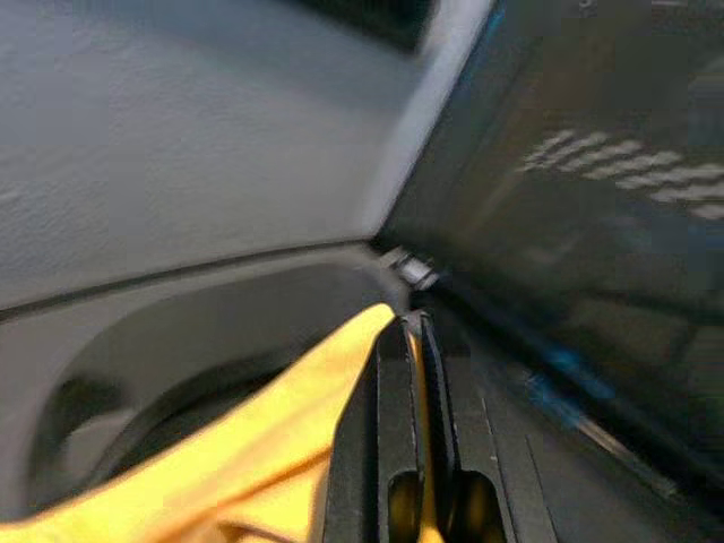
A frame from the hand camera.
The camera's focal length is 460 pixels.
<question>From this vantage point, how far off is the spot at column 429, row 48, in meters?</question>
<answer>0.506</answer>
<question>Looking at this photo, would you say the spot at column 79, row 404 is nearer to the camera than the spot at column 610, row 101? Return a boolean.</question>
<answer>true</answer>
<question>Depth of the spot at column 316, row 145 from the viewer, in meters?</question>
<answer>0.485</answer>
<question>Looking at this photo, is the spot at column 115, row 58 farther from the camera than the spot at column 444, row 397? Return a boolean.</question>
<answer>true</answer>
